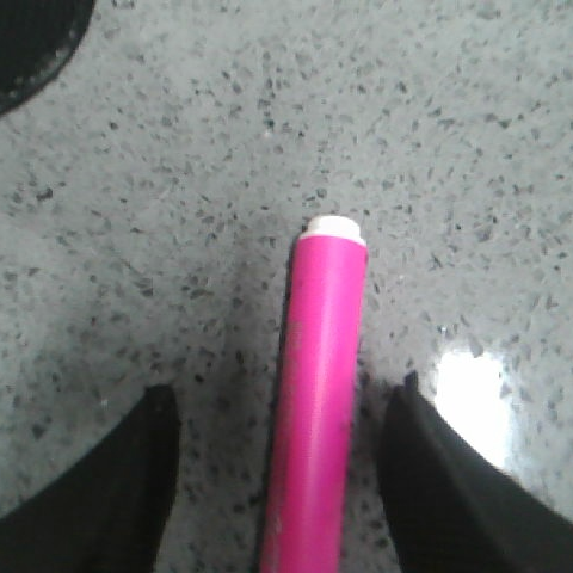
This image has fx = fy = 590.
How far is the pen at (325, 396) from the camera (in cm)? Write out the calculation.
True size: about 1.6 cm
Edge pixels: (280, 392), (353, 399)
Size in pixels = sqrt((353 - 280)^2 + (399 - 392)^2) = 73 px
Distance from the camera = focal length * true size / size in pixels = 590 * 1.6 / 73 = 12.9 cm
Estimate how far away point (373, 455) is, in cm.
13.0
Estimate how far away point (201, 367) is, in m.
0.137
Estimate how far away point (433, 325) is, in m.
0.135
